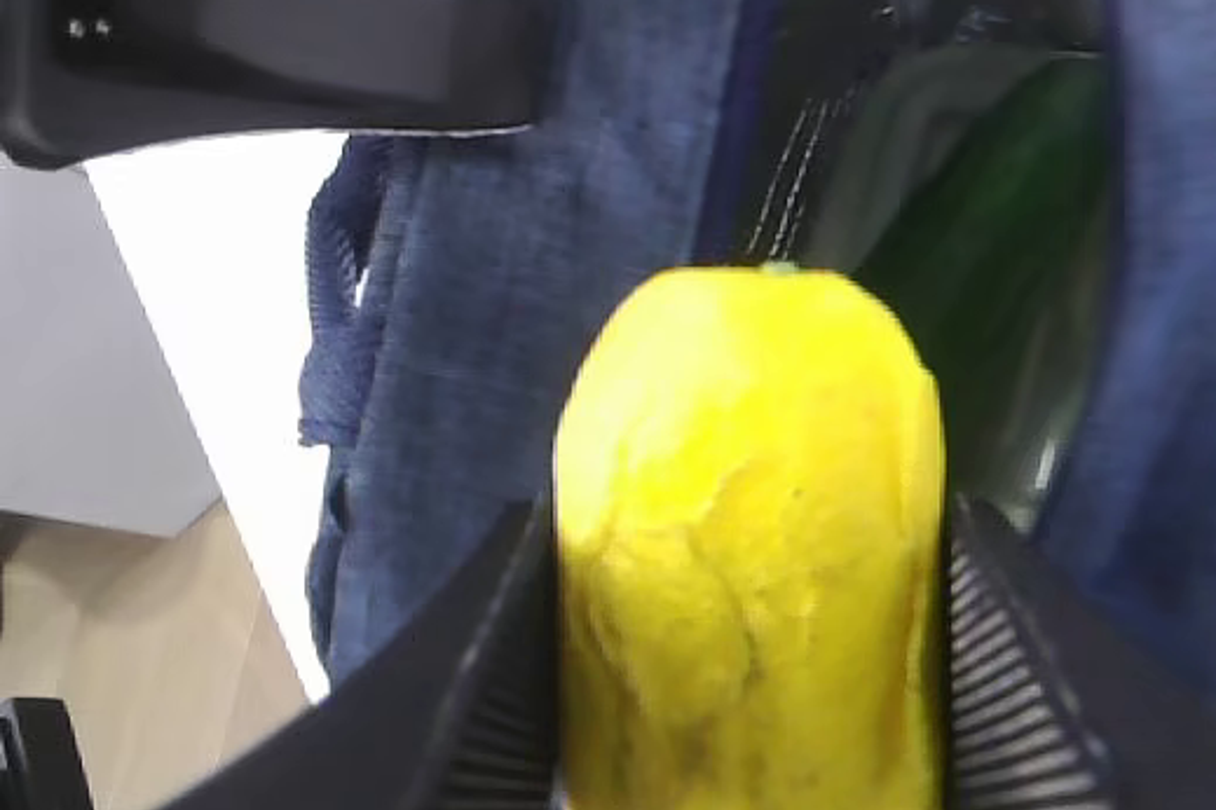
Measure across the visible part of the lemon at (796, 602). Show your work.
Physical size ~ 3.4 cm
Opposite edges: (561, 602), (936, 602)
Size in the image = 936 - 561 = 375 px
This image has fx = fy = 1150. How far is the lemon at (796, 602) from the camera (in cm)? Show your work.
Distance from the camera = focal length * physical size / size in the image = 1150 * 3.4 / 375 = 10.4 cm
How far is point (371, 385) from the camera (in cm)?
18.9
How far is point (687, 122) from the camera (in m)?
0.178
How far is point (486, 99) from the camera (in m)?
0.167
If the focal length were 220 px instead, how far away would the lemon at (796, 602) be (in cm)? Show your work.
Distance from the camera = focal length * physical size / size in the image = 220 * 3.4 / 375 = 2.0 cm
